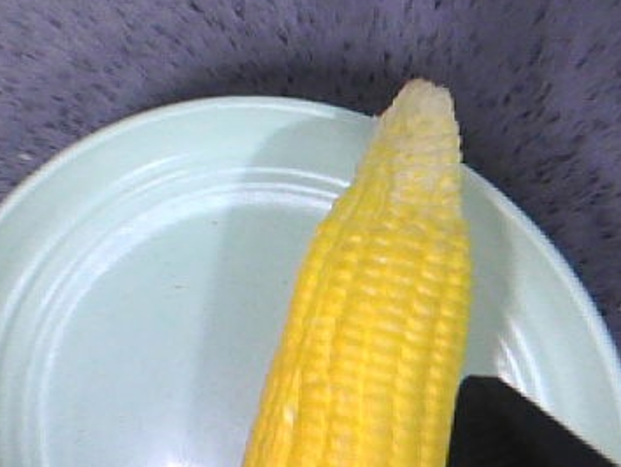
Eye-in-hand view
1. The plate sits on which side of the fingers, left or right?
left
2. What depth would a depth sensor at the camera report for the plate (centimetres)? Leave out the unit.
25.6
